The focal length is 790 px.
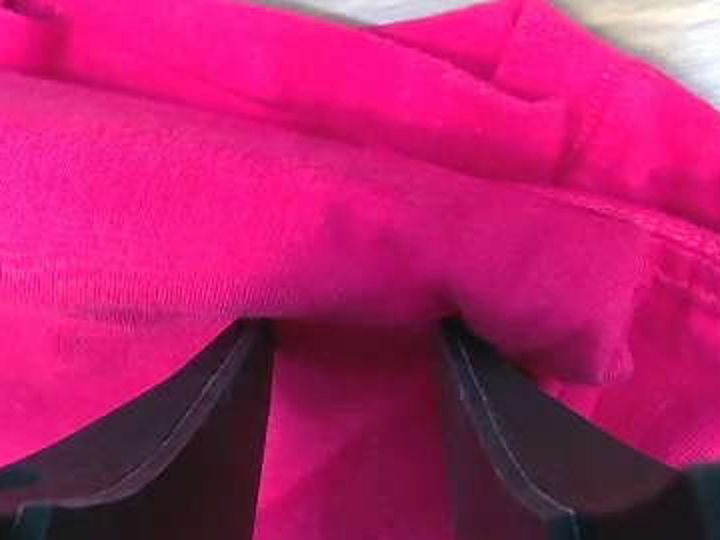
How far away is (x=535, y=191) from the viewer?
0.447 ft

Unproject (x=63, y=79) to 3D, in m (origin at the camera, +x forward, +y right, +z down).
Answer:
(0.161, -0.061, -0.039)

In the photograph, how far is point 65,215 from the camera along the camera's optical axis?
0.131 metres

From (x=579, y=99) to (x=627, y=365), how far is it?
4.8 centimetres

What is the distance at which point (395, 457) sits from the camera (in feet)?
0.504

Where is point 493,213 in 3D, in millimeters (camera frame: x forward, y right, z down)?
(130, 22, -10)

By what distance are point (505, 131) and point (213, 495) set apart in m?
0.079

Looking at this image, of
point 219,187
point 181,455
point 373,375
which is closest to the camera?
point 181,455

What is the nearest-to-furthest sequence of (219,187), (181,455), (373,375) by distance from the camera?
(181,455) → (219,187) → (373,375)

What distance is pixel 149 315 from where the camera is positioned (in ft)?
0.491

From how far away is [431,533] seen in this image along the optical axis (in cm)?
15.5

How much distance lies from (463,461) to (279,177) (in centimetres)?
5.5

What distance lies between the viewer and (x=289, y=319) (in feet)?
0.458

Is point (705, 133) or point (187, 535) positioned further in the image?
point (705, 133)

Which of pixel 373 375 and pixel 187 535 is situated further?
pixel 373 375

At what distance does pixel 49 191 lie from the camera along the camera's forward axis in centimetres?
13.1

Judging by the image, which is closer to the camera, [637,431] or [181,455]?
[181,455]

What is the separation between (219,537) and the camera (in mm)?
105

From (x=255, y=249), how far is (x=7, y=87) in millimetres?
61

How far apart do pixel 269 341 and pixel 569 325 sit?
52 millimetres

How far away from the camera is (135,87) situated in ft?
0.526

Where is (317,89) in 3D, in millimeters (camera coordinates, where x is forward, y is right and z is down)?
(149, -8, -35)
